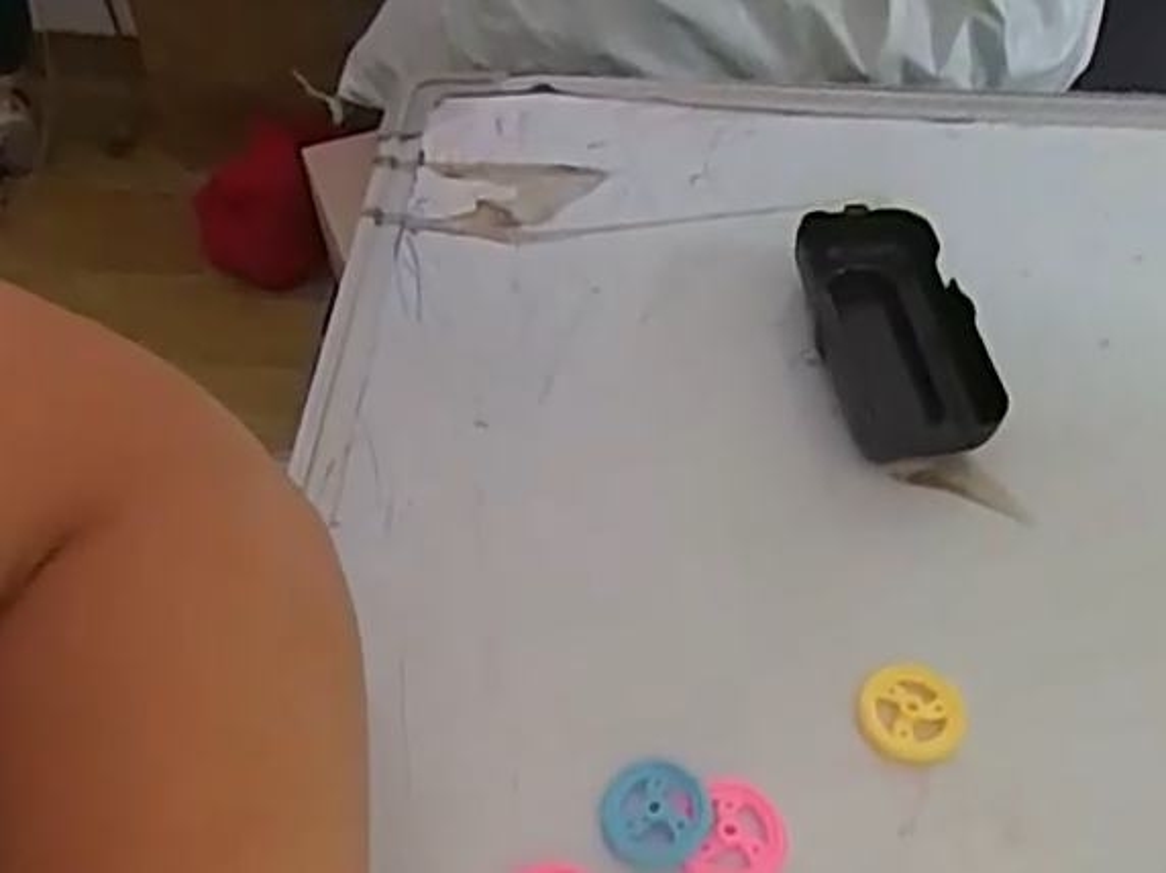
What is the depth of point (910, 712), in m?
0.327
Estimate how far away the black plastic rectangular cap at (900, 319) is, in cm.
41.5
